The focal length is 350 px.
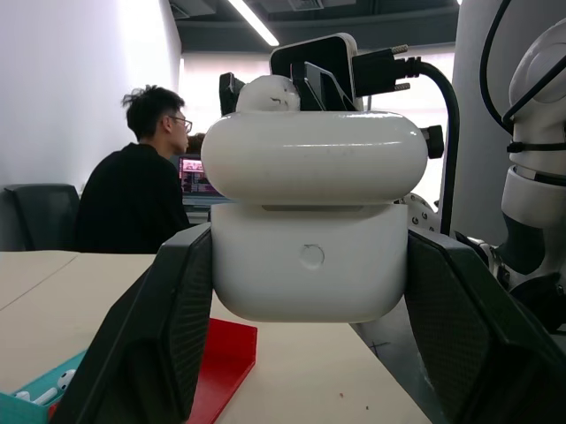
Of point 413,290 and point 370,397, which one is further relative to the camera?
point 370,397

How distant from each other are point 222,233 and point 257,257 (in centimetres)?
1.1

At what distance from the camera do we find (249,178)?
78mm

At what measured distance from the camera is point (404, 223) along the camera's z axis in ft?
0.29

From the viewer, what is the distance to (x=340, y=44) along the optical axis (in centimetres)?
19.6

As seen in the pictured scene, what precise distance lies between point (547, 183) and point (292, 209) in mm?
307

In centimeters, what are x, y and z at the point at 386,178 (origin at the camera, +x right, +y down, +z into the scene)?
(2.3, -0.8, 7.7)

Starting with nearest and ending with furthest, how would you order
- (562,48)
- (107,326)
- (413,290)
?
(107,326) < (413,290) < (562,48)

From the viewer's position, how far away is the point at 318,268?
0.08m

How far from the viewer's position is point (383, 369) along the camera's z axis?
13.65 inches

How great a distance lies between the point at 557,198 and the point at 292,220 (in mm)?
311

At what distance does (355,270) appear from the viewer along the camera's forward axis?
0.274 ft

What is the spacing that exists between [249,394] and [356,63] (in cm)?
26.5

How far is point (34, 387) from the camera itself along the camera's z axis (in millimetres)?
263

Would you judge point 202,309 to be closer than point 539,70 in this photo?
Yes

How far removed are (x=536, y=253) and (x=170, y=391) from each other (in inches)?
14.10

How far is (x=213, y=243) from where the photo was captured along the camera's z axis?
89mm

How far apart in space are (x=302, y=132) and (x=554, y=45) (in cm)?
30.9

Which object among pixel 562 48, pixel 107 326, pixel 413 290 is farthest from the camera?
pixel 562 48

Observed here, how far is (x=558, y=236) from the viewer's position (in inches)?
11.94

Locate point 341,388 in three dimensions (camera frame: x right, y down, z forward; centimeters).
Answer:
(5.4, 15.7, 31.0)

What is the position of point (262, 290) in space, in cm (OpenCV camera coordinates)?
(-0.5, 1.9, 8.5)

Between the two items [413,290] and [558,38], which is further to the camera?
[558,38]
